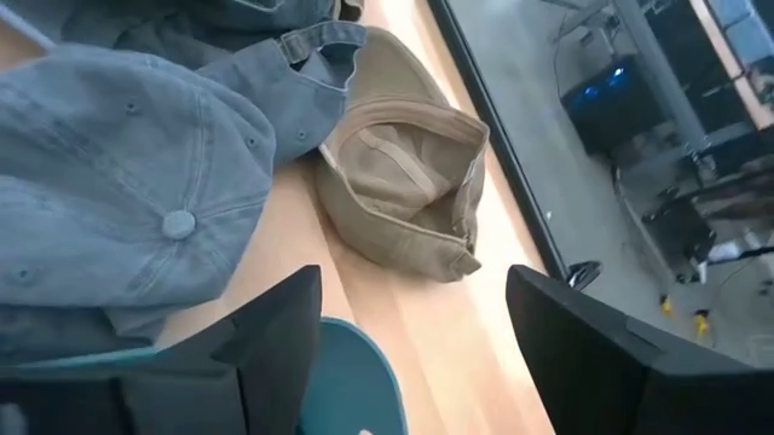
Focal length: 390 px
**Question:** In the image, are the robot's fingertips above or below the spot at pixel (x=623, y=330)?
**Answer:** above

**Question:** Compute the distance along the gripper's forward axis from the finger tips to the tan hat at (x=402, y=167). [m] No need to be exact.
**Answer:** 0.28 metres

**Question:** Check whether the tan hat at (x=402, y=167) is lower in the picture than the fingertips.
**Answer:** no

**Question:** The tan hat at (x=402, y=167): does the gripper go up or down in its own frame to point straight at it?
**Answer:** down

